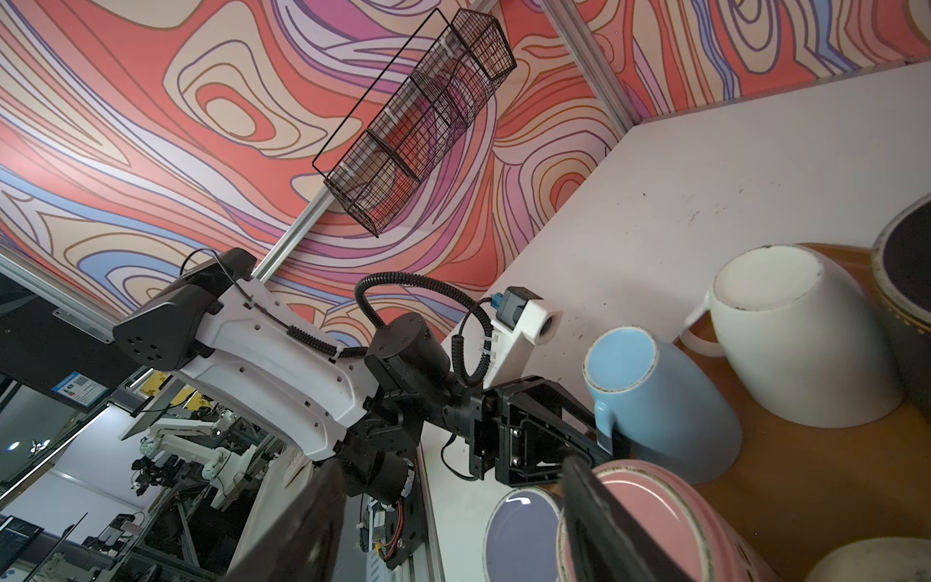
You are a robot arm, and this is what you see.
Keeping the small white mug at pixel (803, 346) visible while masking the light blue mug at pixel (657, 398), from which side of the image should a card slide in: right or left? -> left
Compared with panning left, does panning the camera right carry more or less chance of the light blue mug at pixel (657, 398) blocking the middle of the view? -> more
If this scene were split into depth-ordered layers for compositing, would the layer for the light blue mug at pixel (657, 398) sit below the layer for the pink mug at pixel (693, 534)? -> yes
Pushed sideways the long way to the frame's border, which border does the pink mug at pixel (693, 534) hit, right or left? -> left
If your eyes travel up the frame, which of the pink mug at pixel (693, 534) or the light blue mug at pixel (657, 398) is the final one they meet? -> the light blue mug
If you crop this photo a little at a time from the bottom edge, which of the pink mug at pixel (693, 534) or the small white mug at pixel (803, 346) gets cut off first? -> the pink mug
